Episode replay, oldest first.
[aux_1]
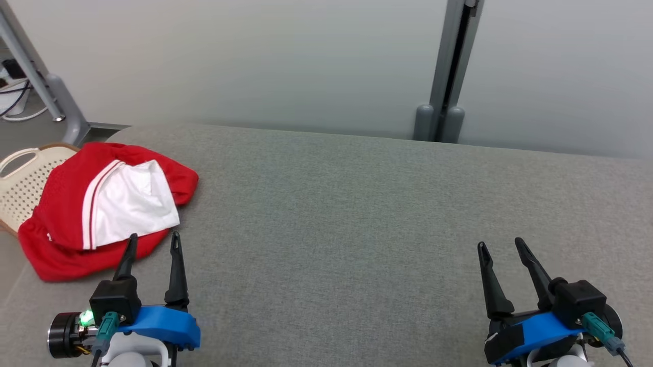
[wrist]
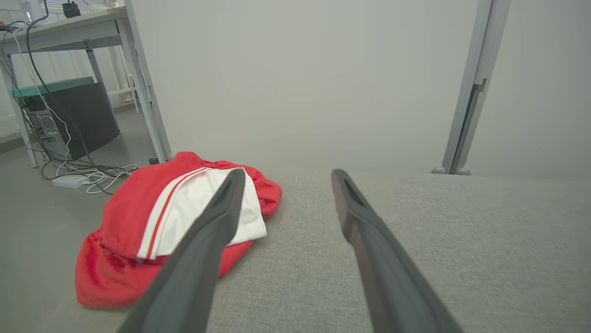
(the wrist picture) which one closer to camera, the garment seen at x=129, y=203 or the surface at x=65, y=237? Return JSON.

{"value": "garment seen at x=129, y=203"}

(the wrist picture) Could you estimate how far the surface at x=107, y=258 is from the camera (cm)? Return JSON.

{"value_cm": 22.4}

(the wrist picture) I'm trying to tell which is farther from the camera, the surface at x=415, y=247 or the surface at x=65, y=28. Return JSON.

{"value": "surface at x=65, y=28"}

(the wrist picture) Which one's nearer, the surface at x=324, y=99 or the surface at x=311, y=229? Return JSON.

{"value": "surface at x=311, y=229"}

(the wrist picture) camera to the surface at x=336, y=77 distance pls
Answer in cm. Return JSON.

{"value_cm": 64.0}

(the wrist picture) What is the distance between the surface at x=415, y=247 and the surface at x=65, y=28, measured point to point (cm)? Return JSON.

{"value_cm": 142.1}

